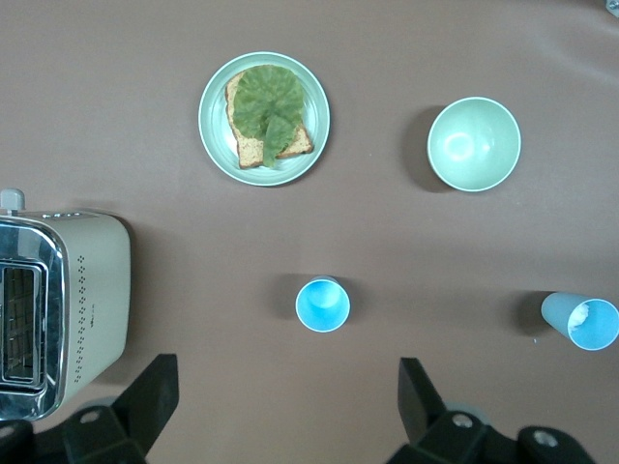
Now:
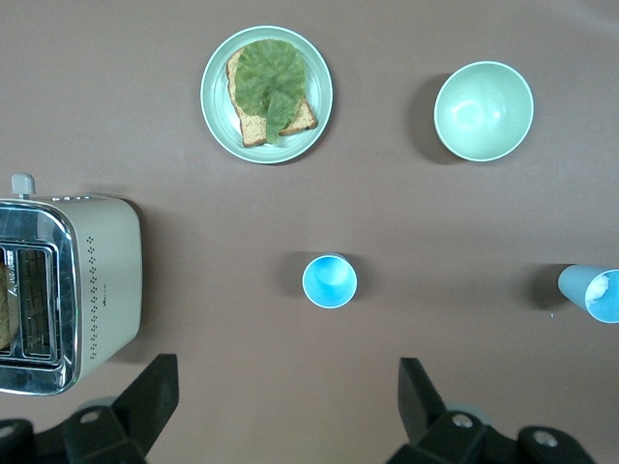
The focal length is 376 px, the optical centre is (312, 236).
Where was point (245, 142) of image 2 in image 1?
[241, 164]
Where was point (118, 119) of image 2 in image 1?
[112, 135]
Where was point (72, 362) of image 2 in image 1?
[55, 385]
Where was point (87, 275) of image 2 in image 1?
[76, 295]
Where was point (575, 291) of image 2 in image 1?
[558, 318]
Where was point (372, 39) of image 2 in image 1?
[369, 69]
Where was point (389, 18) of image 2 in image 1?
[385, 51]
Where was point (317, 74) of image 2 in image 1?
[315, 101]
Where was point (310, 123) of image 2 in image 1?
[307, 147]
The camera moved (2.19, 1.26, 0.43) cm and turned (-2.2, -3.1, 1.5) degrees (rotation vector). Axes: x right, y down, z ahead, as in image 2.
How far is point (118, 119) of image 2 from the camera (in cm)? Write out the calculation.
Same point in image 1: (112, 135)
Lens distortion: small
Without the rotation = (112, 135) rotated by (2.2, 3.1, -1.5) degrees = (133, 127)
Shift in x = 133 - 118 = 15 px
Pixels from centre = 133 - 312 = -179 px
Depth = (focal length * move right - pixels from centre * move ahead) / shift = (376 * 2.19 - (-179) * 0.43) / 15 = (823.44 - (-76.97)) / 15 = 900.41 / 15 = 60.0 cm
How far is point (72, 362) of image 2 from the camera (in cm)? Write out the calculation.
Same point in image 1: (55, 385)
Lens distortion: small
Without the rotation = (55, 385) rotated by (2.2, 3.1, -1.5) degrees = (91, 370)
Shift in x = 91 - 72 = 19 px
Pixels from centre = 91 - 312 = -221 px
Depth = (focal length * move right - pixels from centre * move ahead) / shift = (376 * 2.19 - (-221) * 0.43) / 19 = (823.44 - (-95.03)) / 19 = 918.47 / 19 = 48.3 cm
